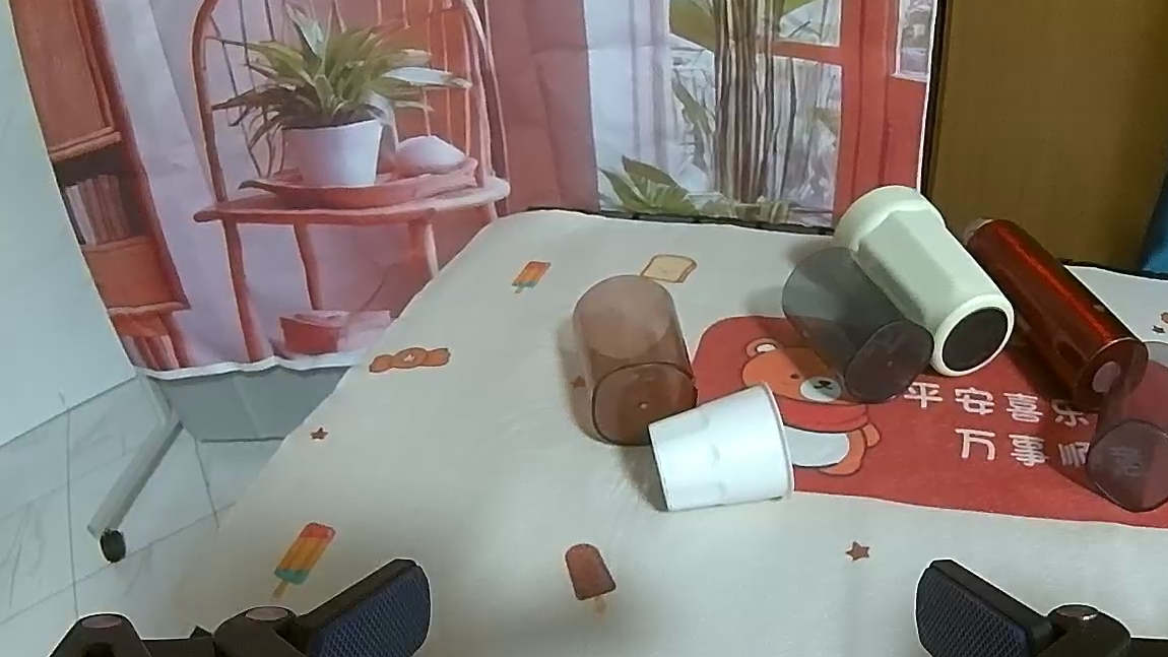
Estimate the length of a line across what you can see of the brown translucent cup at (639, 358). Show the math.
Real size ≈ 6.0 cm
Opposite edges: (583, 370), (686, 349)
Size in the image = sqrt((686 - 583)^2 + (370 - 349)^2) = 105 px
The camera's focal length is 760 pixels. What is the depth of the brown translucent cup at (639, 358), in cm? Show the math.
Distance = focal length * real size / size in the image = 760 * 6.0 / 105 = 43.4 cm
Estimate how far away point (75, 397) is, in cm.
128.5
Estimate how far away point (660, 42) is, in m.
0.757
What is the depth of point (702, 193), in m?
0.864
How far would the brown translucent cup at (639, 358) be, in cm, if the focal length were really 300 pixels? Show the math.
Distance = focal length * real size / size in the image = 300 * 6.0 / 105 = 17.1 cm
